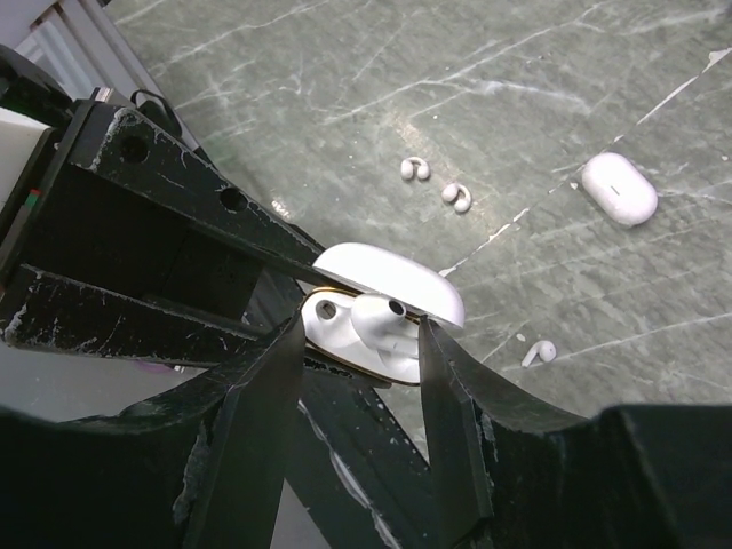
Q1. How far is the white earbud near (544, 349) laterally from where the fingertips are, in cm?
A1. 14.9 cm to the right

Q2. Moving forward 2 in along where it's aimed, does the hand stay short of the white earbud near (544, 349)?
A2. Yes

